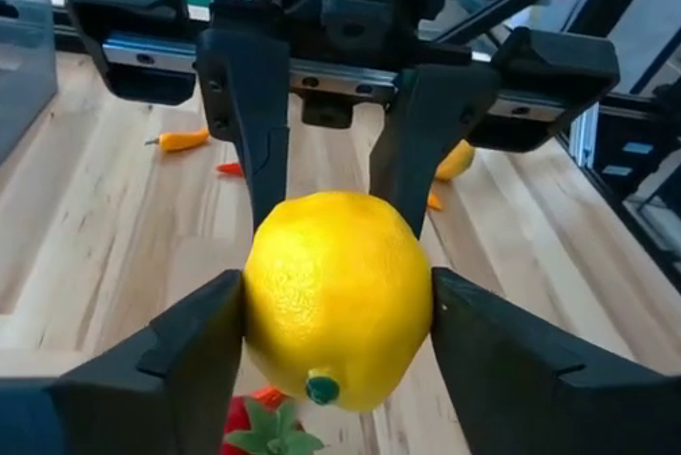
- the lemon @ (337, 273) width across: 0.042 metres
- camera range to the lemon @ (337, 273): 0.092 metres
